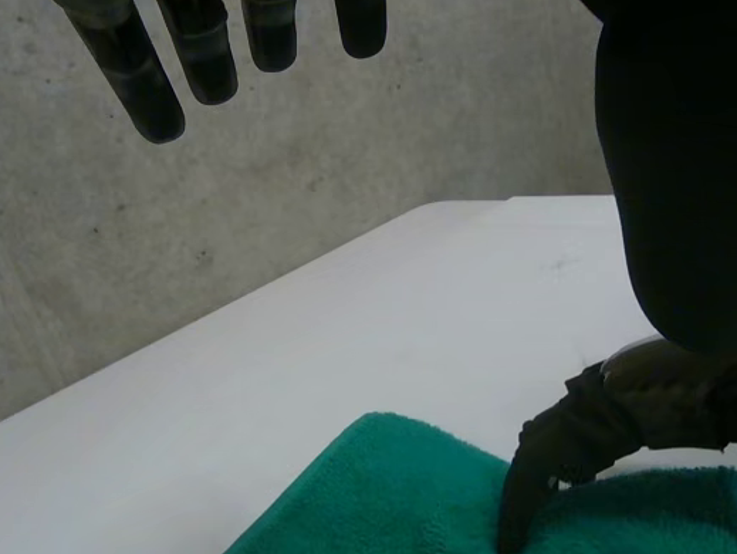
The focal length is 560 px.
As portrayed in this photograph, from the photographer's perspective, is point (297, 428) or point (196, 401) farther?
point (196, 401)

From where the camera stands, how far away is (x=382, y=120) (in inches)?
36.52

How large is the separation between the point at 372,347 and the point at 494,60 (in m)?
0.82

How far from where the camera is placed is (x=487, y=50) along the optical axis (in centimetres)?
110.1

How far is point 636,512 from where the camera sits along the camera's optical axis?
0.25m

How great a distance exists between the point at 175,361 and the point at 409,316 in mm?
264

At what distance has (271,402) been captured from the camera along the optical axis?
1.566ft

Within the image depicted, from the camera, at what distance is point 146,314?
692 mm

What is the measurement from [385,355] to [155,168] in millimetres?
385

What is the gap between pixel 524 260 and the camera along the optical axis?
627 mm

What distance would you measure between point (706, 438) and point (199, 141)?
660mm

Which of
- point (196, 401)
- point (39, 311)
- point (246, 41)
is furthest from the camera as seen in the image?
point (246, 41)

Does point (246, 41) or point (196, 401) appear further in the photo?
point (246, 41)

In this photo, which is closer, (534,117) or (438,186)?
(438,186)

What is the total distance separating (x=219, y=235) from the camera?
746 mm

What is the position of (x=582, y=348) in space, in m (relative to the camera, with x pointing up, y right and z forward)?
(-0.056, 0.167, 0.431)

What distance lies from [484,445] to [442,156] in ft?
2.49

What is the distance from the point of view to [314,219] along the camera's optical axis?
85.1cm

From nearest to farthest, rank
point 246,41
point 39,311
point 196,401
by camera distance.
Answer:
1. point 196,401
2. point 39,311
3. point 246,41

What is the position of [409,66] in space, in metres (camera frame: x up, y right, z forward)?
(0.367, 0.072, 0.957)

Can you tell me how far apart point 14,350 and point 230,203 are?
0.30 m

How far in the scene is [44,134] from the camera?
59.7 centimetres

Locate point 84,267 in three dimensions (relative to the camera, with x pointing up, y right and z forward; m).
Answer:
(0.011, -0.323, 0.637)
